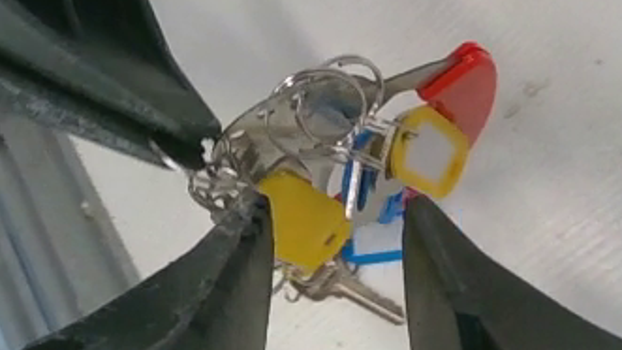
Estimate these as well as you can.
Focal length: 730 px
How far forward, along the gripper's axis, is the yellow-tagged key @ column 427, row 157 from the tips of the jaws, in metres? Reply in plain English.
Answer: In the gripper's forward direction, the gap from the tips to the yellow-tagged key @ column 427, row 157 measures 0.044m.
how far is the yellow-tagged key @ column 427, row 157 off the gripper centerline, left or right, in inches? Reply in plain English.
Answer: I need to move sideways to line up with the yellow-tagged key @ column 427, row 157, and the move is 1.0in to the right.
